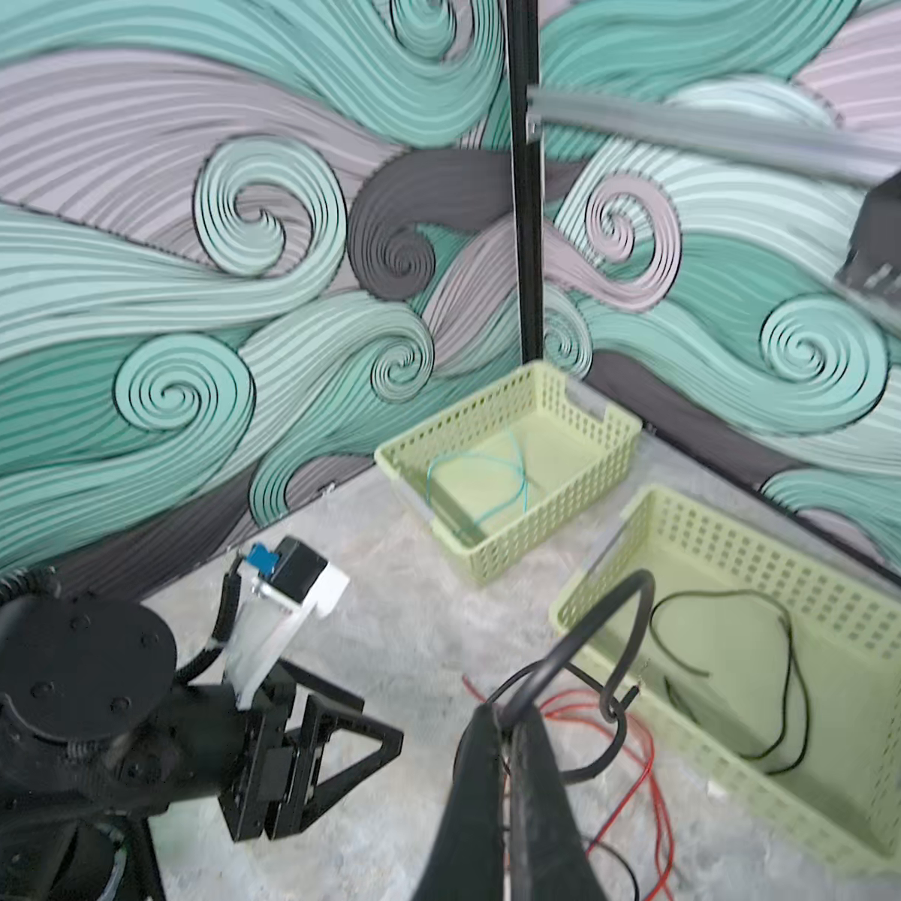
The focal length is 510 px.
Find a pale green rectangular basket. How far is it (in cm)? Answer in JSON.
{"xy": [873, 655], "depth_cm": 48.7}
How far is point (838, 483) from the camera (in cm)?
59.9
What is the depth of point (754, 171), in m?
0.53
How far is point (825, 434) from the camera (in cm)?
58.8
